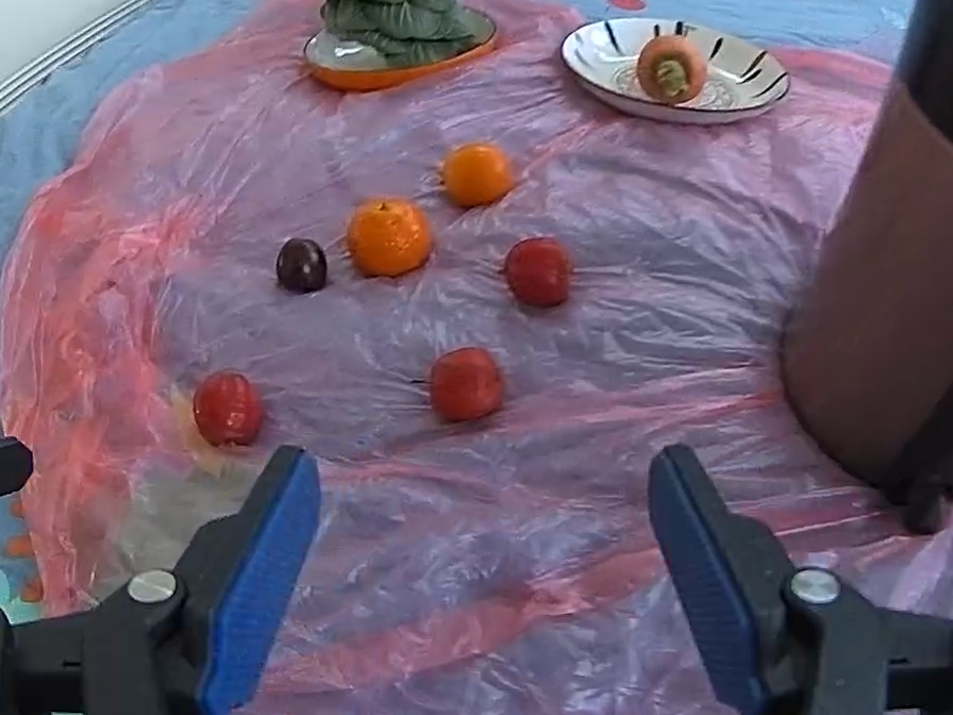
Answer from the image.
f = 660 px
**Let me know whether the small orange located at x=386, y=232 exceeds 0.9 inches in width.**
yes

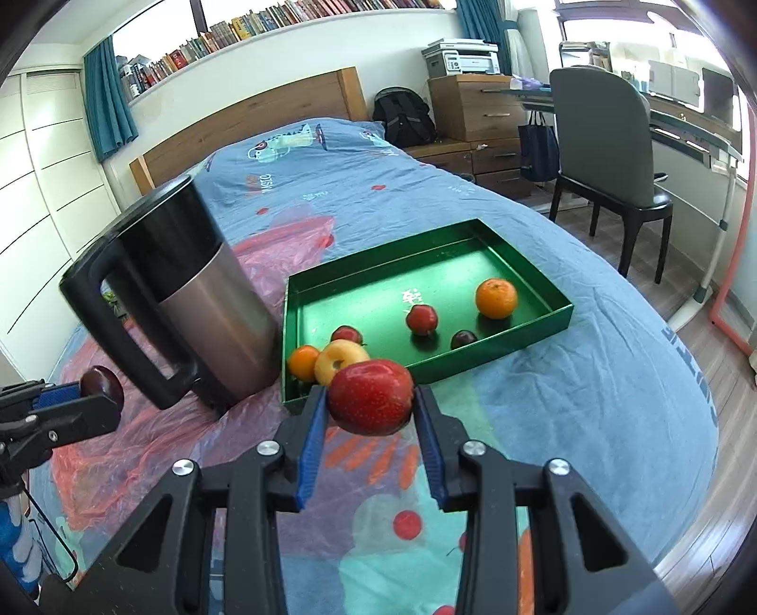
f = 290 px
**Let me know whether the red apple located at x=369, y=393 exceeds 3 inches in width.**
no

